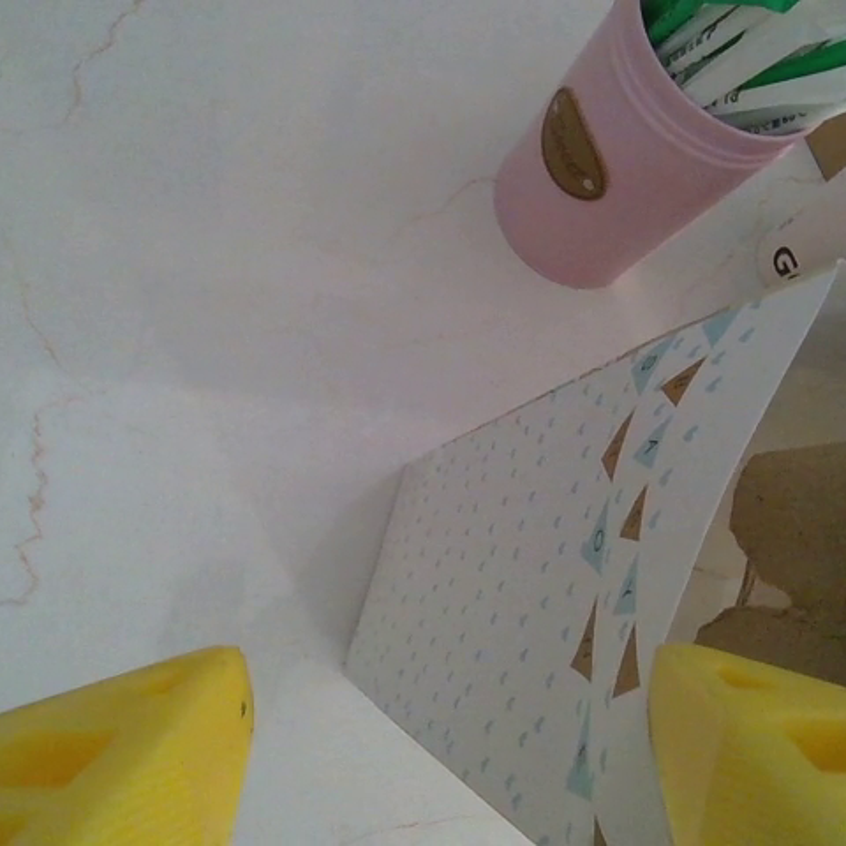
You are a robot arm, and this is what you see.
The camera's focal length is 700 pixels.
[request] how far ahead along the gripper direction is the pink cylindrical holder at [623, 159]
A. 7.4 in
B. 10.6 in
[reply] B
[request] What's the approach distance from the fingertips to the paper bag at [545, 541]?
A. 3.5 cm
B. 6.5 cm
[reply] B
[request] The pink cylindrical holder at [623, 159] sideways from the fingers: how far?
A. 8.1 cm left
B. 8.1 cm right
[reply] B
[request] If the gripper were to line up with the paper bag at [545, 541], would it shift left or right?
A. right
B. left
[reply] A
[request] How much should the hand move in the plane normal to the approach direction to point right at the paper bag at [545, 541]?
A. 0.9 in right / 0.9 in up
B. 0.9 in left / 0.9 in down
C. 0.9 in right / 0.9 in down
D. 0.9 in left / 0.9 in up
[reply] C
